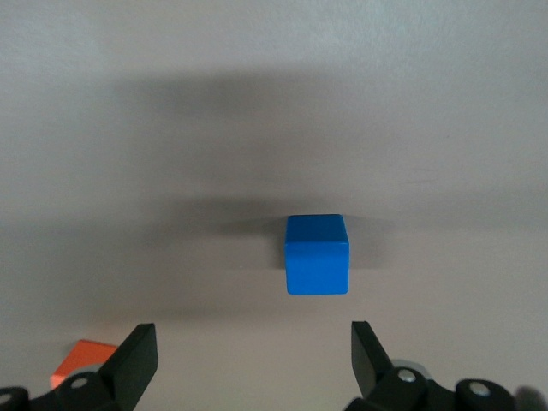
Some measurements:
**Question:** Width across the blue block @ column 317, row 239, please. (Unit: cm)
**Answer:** 4.9 cm

